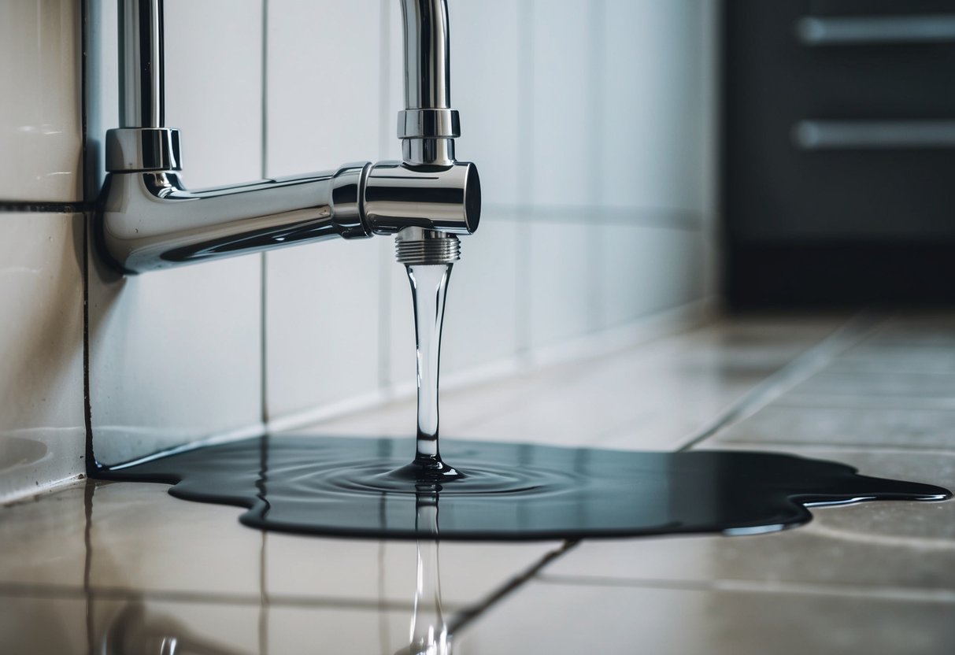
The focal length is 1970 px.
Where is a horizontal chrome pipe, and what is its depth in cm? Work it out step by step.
Location: (278, 210)
Opposite edges: (94, 227), (479, 193)
Size in the image = √((479 - 94)² + (227 - 193)²) = 386 px
Actual size ≈ 17.0 cm
Depth = focal length · actual size / size in the image = 1970 · 17.0 / 386 = 86.8 cm
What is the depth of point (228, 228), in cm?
87.2
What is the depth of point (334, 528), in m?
0.771
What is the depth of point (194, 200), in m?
0.874
